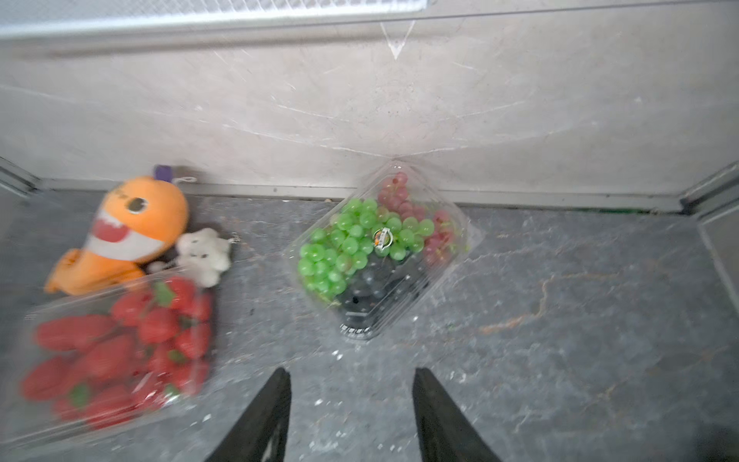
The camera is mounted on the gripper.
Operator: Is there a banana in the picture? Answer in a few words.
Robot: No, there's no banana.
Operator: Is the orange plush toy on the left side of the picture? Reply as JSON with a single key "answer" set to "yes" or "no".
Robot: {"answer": "yes"}
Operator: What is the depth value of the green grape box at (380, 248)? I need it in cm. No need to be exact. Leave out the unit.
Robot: 29
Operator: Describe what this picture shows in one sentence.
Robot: Two dark gripper fingers reach over a dark grey marbled surface holding a clear container of green and red grapes, a clear container of red strawberry-like items, an orange plush toy and a small white toy.
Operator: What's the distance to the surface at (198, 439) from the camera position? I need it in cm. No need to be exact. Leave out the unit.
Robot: 30
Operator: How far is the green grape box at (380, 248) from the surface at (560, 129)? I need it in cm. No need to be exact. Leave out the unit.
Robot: 25
